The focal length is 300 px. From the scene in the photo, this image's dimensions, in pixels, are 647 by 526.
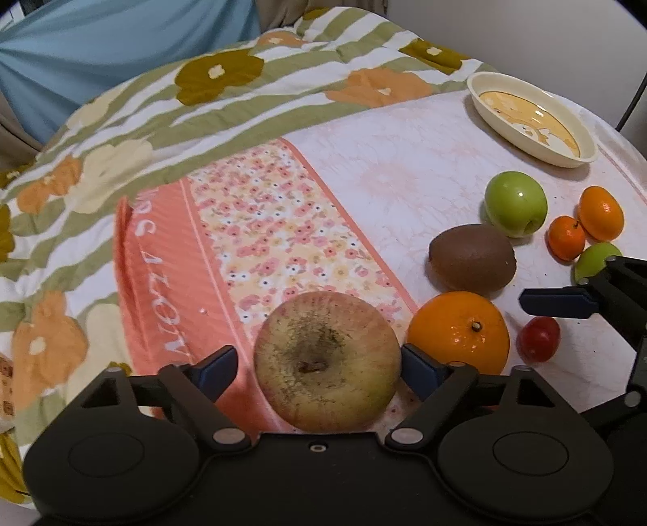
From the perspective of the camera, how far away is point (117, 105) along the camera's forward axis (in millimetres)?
685

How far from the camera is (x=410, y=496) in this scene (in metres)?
0.043

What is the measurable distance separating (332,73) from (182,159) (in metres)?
0.444

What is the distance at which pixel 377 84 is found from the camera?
644 millimetres

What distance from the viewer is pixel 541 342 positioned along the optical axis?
0.509 ft

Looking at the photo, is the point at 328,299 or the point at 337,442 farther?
the point at 328,299

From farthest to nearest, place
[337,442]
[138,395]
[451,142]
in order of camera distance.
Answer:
1. [451,142]
2. [138,395]
3. [337,442]

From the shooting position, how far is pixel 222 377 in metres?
0.123

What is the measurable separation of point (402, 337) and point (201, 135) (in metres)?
0.628

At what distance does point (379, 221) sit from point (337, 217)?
3.4 cm

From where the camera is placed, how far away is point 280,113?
591 mm

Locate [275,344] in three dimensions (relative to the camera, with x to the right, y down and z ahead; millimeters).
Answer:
(-18, 26, 124)

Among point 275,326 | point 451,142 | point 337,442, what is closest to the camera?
point 337,442

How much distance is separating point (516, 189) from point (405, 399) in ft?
0.557

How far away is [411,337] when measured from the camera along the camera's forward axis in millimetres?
156

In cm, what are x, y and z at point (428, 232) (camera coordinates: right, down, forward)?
(8.6, -3.8, 22.4)

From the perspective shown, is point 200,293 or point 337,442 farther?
point 200,293

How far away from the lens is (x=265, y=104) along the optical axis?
2.023 feet

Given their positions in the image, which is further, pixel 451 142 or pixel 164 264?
pixel 451 142

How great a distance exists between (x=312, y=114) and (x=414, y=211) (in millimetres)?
471

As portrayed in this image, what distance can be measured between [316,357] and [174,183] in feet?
0.799

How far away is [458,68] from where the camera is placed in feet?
2.224

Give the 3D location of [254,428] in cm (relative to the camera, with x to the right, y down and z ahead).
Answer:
(-3.8, 8.6, 15.9)
